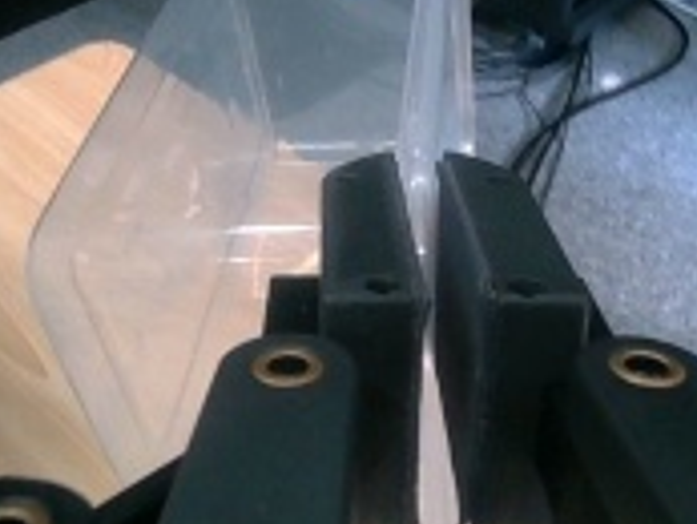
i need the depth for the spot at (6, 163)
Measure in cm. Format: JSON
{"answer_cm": 52.9}

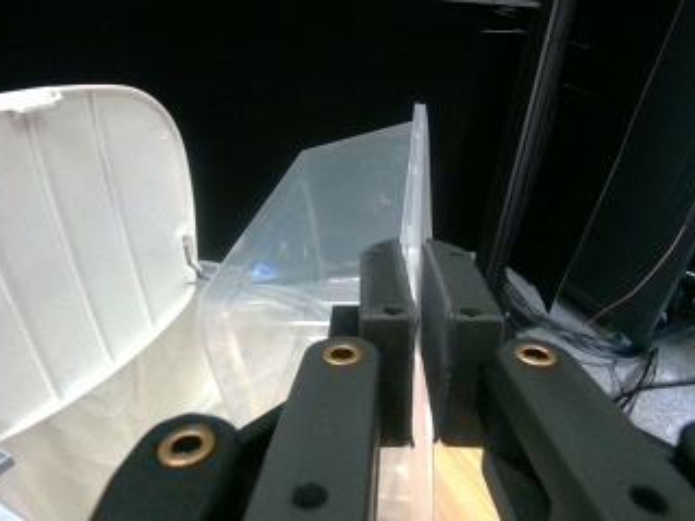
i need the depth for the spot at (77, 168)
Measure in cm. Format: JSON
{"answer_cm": 23.4}

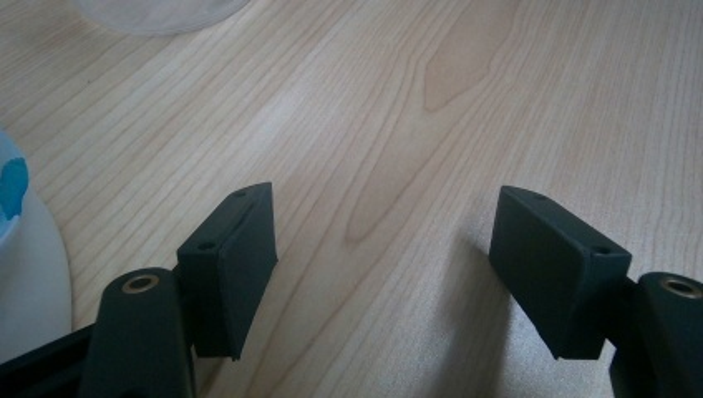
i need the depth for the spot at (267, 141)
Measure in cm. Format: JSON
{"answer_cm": 12.8}

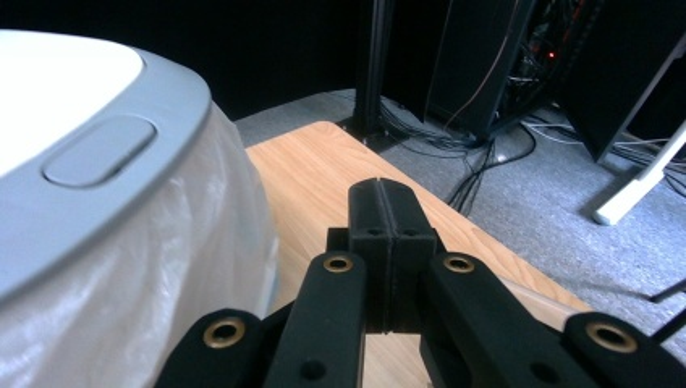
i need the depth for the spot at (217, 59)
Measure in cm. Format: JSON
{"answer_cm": 119.1}

